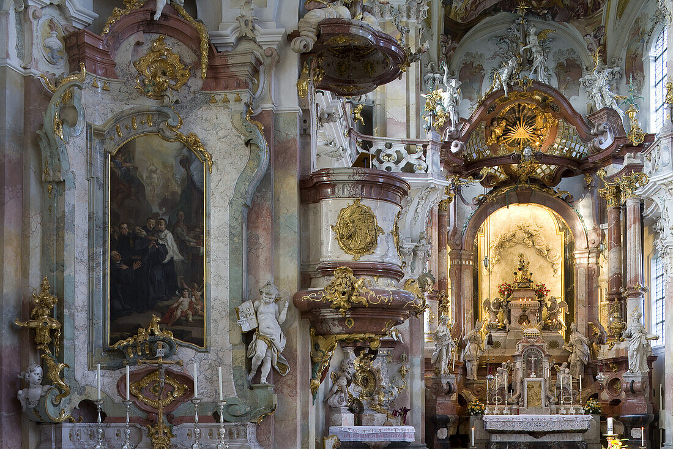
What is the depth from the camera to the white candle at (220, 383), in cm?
970.3
